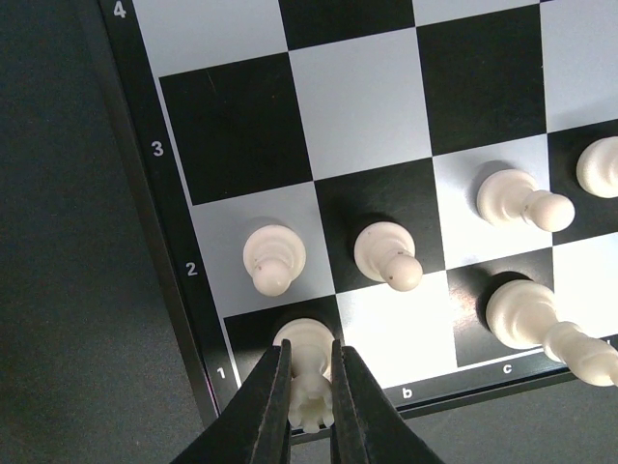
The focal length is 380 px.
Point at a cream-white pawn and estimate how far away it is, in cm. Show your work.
Location: (509, 197)
Opposite edges: (478, 194), (572, 205)
Apparent size = sqrt((572 - 478)^2 + (205 - 194)^2) = 95 px
Real size ≈ 2.3 cm
Depth = focal length * real size / apparent size = 380 * 2.3 / 95 = 9.2 cm
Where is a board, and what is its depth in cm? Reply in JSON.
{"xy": [321, 118], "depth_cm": 9.4}
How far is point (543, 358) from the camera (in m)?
0.114
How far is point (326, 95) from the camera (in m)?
0.093
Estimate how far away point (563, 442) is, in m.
0.140
